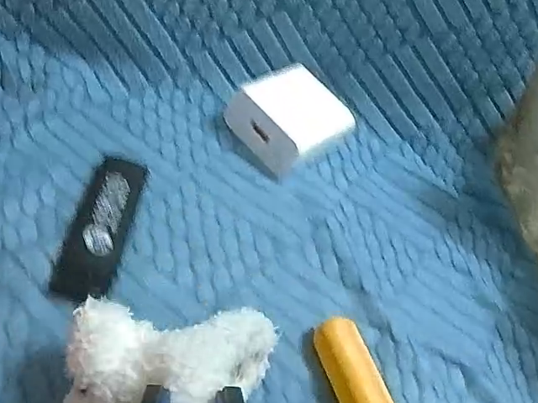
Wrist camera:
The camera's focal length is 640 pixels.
Prompt: Starting above the black flat bar, does the gripper need to move right in the image to reach the white charger cube @ (289, 118)?
Response: Yes.

Prompt: If a strip of tape covers one side edge of the picture far enough to hide the white charger cube @ (289, 118) but not the black flat bar, which edge is it on: right or left?
Response: Right.

Prompt: Discarding the one that sits higher in the picture, which of the white charger cube @ (289, 118) or the black flat bar is kept?
Response: The black flat bar.

